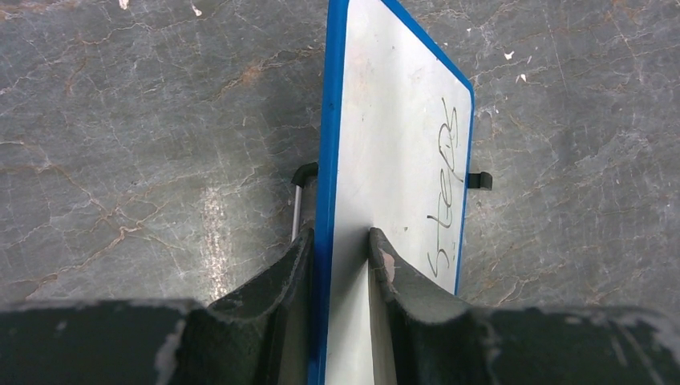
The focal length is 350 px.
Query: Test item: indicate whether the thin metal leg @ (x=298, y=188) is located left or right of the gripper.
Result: Left, I think.
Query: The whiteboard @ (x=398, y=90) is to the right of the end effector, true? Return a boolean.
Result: true
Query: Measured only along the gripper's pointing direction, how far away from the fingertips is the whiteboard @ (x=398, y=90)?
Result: 0.055 m more.
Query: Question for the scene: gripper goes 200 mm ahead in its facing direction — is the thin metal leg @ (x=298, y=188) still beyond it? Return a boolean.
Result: false
